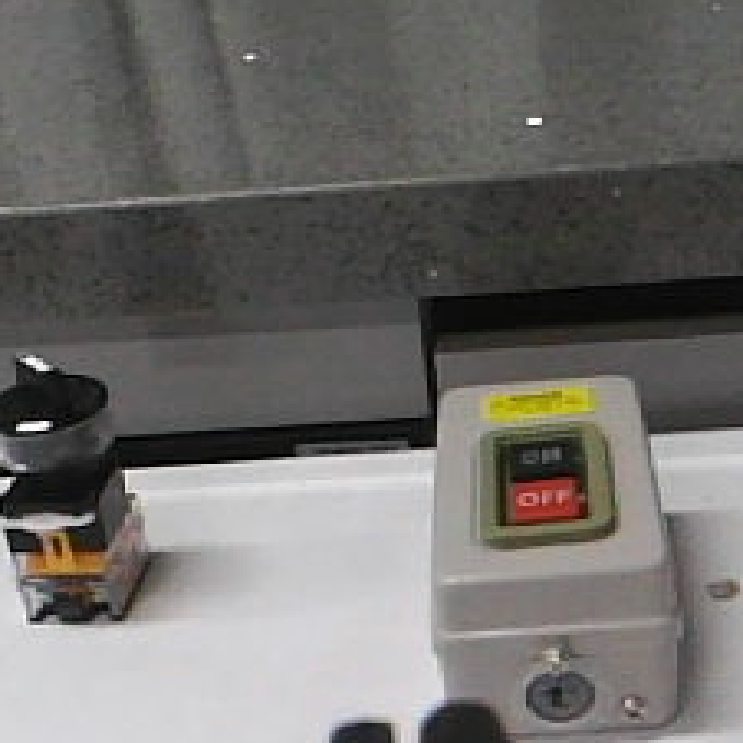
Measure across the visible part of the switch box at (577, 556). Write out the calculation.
Actual span: about 5.5 cm
Edge pixels: (431, 566), (667, 550)
Span in pixels = sqrt((667 - 431)^2 + (566 - 550)^2) = 237 px
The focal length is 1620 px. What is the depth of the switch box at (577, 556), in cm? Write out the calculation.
Depth = focal length * actual span / span in pixels = 1620 * 5.5 / 237 = 37.6 cm
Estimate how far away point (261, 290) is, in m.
0.506
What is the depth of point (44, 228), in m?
0.501
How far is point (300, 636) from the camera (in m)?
0.448
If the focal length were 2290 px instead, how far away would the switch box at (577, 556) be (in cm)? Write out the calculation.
Depth = focal length * actual span / span in pixels = 2290 * 5.5 / 237 = 53.1 cm
